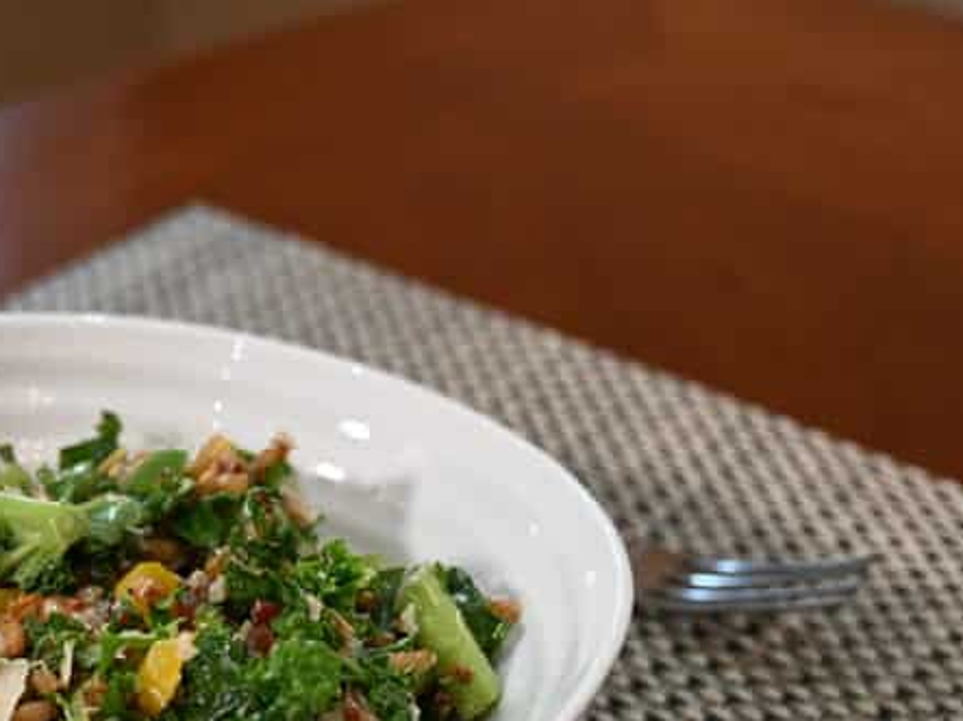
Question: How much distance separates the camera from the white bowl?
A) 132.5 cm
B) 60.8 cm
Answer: B) 60.8 cm

